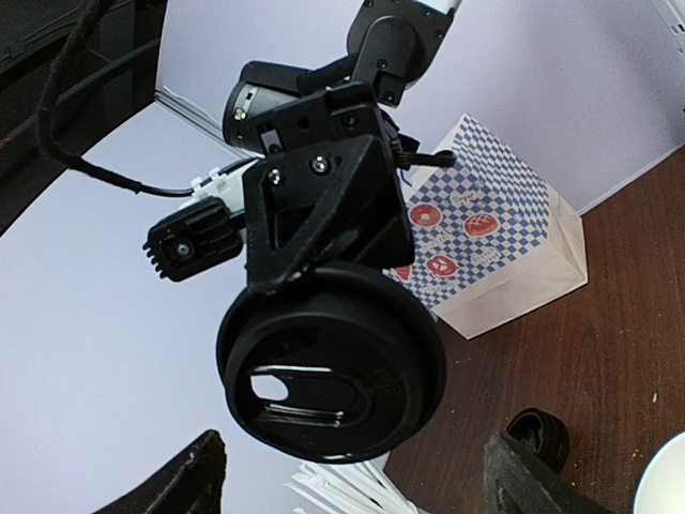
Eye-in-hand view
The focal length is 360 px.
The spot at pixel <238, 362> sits 11.0 cm from the camera.
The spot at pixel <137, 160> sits 72.1 cm from the camera.
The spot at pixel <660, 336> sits 29.1 cm from the camera.
